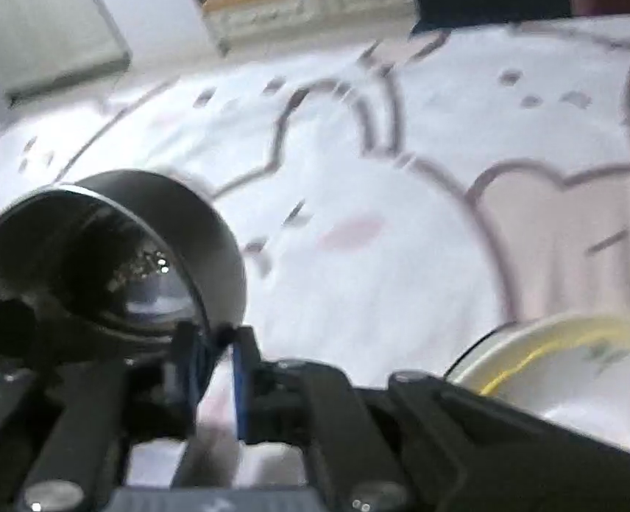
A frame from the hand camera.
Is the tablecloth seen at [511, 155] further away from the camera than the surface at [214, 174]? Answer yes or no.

No.

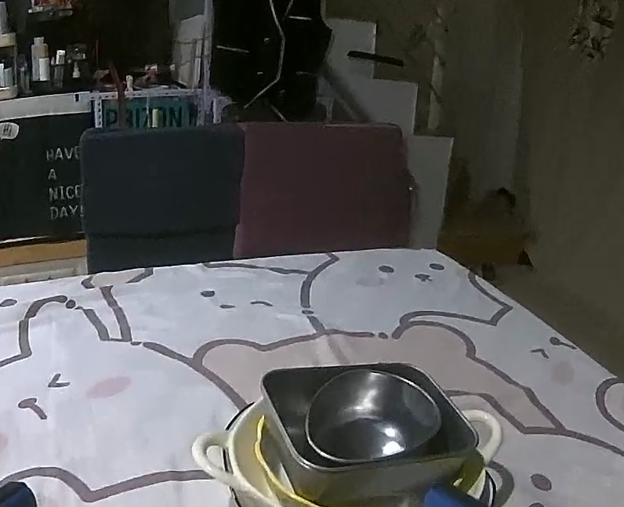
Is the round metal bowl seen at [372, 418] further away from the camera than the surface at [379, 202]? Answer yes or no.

No.

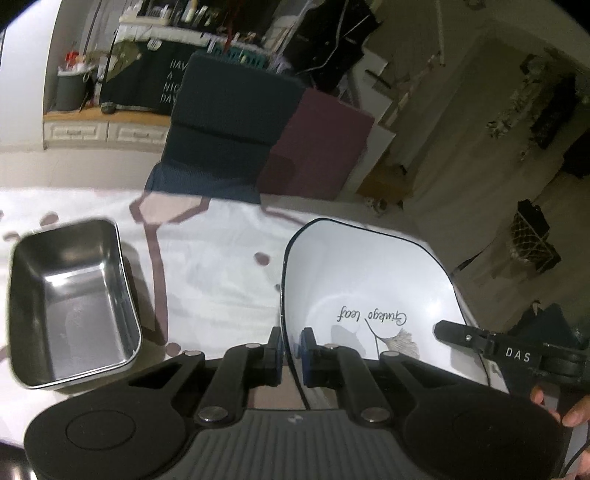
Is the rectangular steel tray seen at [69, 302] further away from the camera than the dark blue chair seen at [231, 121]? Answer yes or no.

No.

